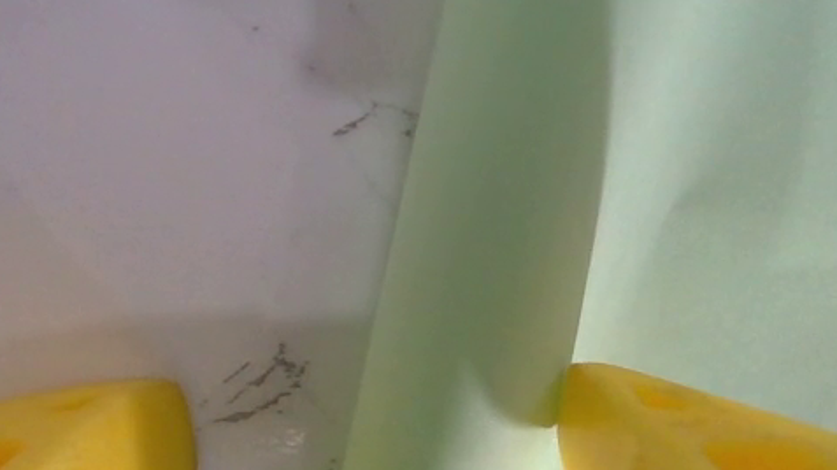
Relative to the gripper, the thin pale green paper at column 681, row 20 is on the right.
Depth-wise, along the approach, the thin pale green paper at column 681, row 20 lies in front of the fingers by 1.8 cm.
